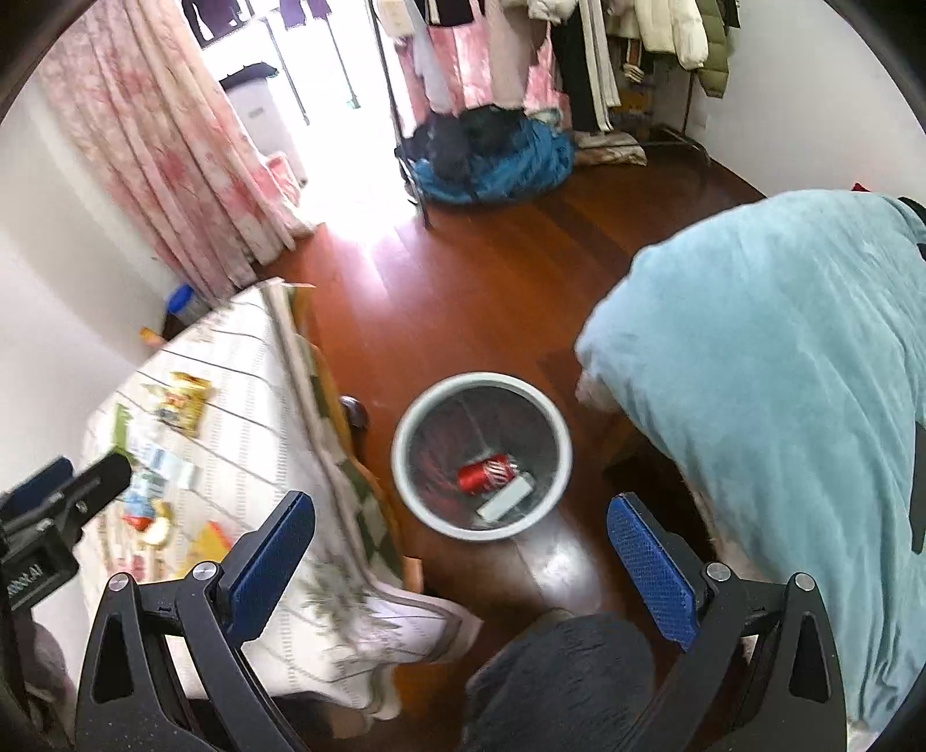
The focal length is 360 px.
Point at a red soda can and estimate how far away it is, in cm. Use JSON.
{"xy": [493, 474], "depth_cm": 65.0}
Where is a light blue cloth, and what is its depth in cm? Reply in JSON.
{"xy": [760, 343], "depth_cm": 20.3}
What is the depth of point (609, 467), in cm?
70.1
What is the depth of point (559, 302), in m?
0.92
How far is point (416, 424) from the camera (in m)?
0.53
